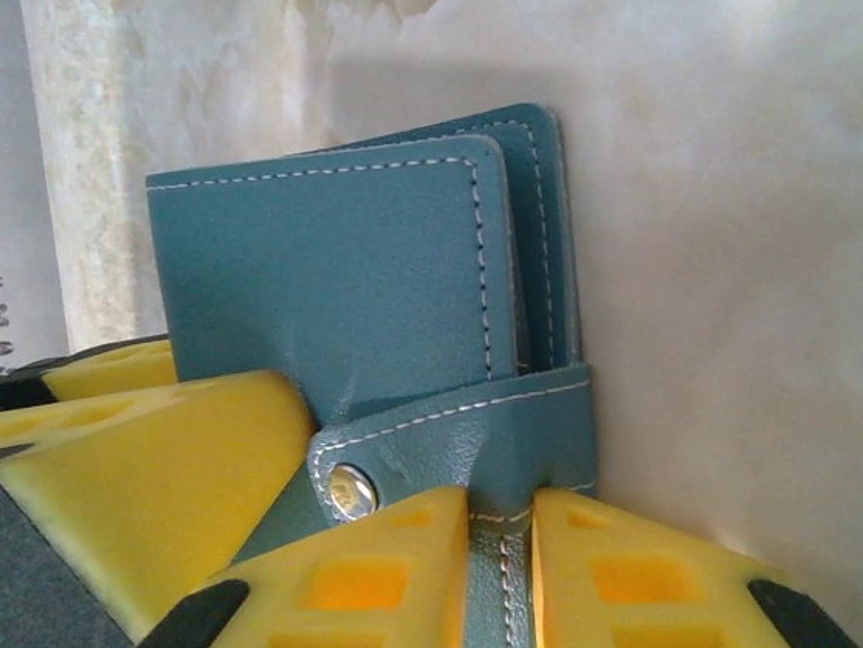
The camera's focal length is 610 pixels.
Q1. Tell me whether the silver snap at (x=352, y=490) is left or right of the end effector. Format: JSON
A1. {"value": "left"}

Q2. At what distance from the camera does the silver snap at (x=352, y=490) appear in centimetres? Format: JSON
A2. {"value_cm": 9.9}

